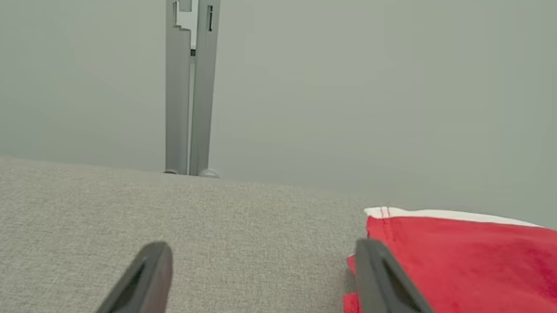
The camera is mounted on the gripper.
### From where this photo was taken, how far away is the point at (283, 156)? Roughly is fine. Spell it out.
Seventy-nine centimetres.

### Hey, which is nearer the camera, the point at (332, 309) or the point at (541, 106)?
The point at (332, 309).

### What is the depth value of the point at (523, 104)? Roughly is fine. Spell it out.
Seventy-six centimetres.

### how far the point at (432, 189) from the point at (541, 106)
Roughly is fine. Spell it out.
Twenty-one centimetres.

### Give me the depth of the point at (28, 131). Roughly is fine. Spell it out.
Seventy-five centimetres.

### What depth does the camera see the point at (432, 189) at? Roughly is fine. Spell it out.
Eighty-two centimetres.

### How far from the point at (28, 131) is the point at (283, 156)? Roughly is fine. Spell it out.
Forty-three centimetres.

